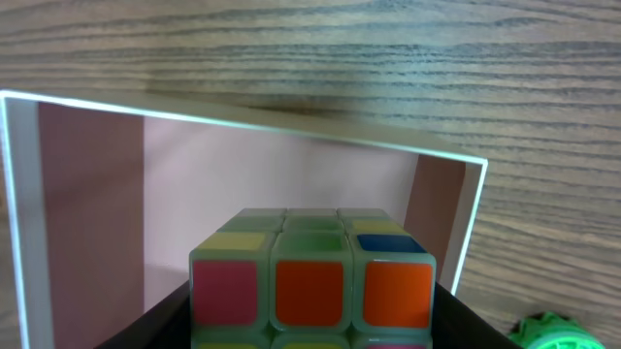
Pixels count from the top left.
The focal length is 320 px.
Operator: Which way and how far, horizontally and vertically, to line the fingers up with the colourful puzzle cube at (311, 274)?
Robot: right by 0.1 cm, up by 2.3 cm
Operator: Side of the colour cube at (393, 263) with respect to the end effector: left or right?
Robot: right
